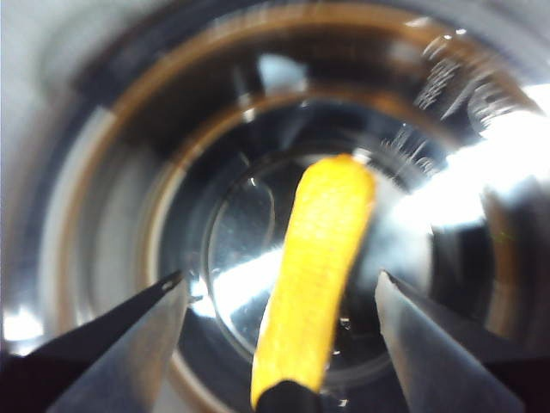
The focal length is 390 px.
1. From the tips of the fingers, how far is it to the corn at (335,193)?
2.2 inches
